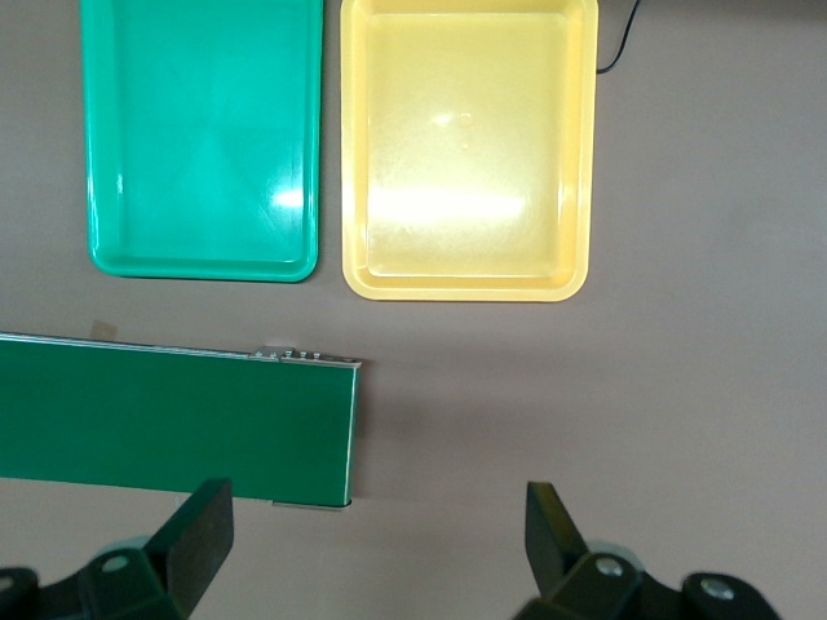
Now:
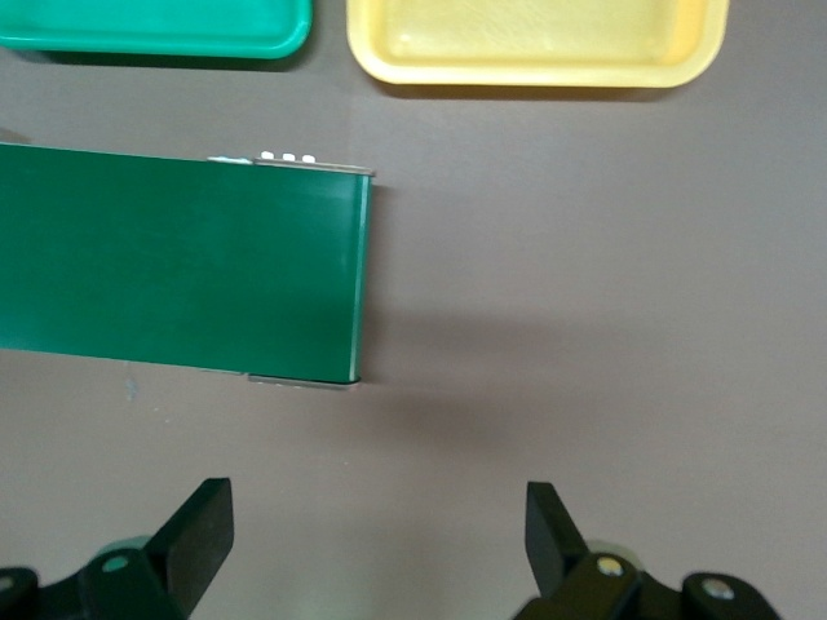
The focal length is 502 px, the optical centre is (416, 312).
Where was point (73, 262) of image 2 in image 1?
[150, 426]
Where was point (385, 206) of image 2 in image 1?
[368, 373]
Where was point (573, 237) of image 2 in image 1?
[500, 393]
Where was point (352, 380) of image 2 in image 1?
[345, 503]
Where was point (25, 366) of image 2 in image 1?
[95, 489]
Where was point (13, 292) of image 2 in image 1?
[106, 446]
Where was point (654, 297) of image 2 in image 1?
[560, 435]
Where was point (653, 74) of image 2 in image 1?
[545, 293]
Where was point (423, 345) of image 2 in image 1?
[396, 471]
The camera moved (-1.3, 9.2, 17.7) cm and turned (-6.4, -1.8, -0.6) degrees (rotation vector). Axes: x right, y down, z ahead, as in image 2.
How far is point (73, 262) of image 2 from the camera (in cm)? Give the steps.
Match in image 1: (150, 426)
Lens distortion: small
Corrected for the turn = (150, 426) rotated by (6.4, 1.8, 0.6) degrees = (174, 364)
Shift in y = 364 − 262 = 102 px
Pixels from centre = 364 − 312 = 52 px
Depth = (focal length × move down − pixels from centre × move ahead) / shift = (502 × 9.2 − 52 × 17.7) / 102 = (4618.4 − 920.4) / 102 = 3698 / 102 = 36.3 cm
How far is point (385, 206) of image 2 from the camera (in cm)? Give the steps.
Match in image 1: (368, 373)
Lens distortion: small
Corrected for the turn = (368, 373) rotated by (6.4, 1.8, 0.6) degrees = (384, 316)
Shift in y = 316 − 206 = 110 px
Pixels from centre = 316 − 312 = 4 px
Depth = (focal length × move down − pixels from centre × move ahead) / shift = (502 × 9.2 − 4 × 17.7) / 110 = (4618.4 − 70.8) / 110 = 4547.6 / 110 = 41.3 cm
